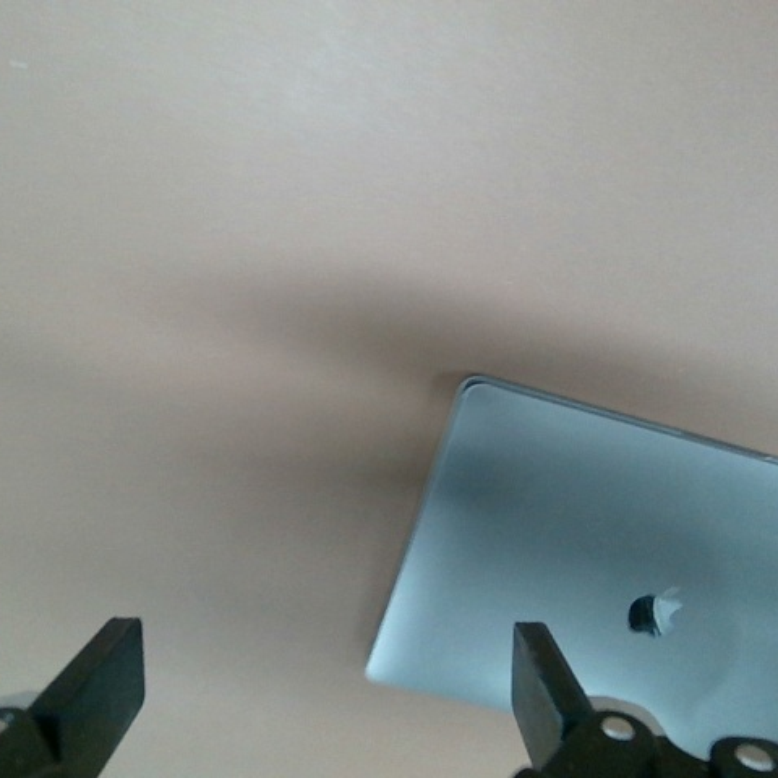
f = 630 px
**What left-right shift would put the TCP in line with the laptop at x=641, y=568?**
17.1 centimetres to the right

**How much approach distance remains between the fingertips and the laptop at x=641, y=568?**
about 20.2 centimetres

